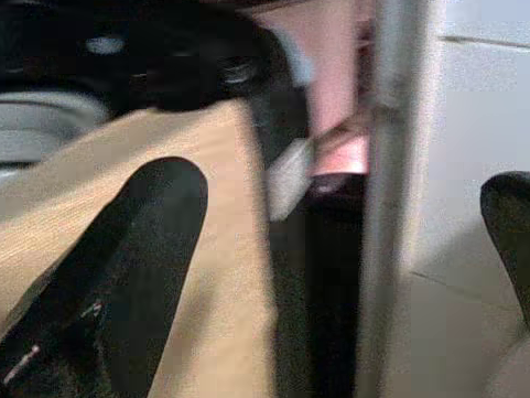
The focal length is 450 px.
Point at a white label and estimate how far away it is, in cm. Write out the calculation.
Location: (289, 172)
Edge pixels: (290, 144), (290, 212)
Span in pixels = 212 - 144 = 68 px
Real span ≈ 6.0 cm
Depth = focal length · real span / span in pixels = 450 · 6.0 / 68 = 39.7 cm
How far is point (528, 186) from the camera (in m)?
0.087
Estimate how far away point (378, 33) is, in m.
0.420
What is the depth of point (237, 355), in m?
0.335
